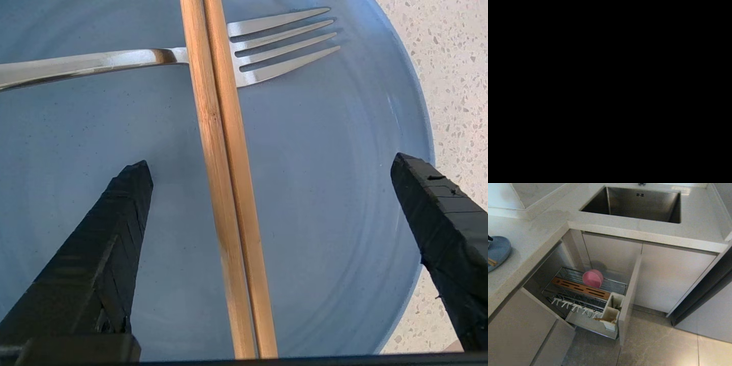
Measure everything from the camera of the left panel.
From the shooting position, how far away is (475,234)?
0.078 metres

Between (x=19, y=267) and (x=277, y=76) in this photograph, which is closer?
(x=19, y=267)

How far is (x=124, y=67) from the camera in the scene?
4.62 inches

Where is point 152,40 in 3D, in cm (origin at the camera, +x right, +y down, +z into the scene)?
(-3.4, -5.3, 12.4)

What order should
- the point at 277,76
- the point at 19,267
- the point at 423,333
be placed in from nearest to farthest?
the point at 19,267
the point at 277,76
the point at 423,333

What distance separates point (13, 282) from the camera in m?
0.110

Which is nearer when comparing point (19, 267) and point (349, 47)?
point (19, 267)

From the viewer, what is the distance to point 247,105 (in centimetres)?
14.0

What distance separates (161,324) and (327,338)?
7.6cm

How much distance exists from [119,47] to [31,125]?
0.134 feet

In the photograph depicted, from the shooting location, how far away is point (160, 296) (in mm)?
131

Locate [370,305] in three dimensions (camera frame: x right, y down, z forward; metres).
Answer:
(0.059, 0.057, 0.152)

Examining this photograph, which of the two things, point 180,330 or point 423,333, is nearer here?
point 180,330

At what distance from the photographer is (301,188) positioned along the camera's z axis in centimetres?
15.0

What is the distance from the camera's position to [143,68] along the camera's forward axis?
0.406 feet

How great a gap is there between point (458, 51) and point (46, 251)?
8.94 inches

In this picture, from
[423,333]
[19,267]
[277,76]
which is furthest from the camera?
[423,333]

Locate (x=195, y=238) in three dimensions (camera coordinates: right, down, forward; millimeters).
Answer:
(-20, 22, 135)

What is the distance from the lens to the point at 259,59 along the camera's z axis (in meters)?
0.138

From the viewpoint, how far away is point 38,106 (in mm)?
111

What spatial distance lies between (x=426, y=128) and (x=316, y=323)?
0.342 feet

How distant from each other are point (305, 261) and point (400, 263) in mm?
45

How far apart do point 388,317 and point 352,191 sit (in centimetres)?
5.8
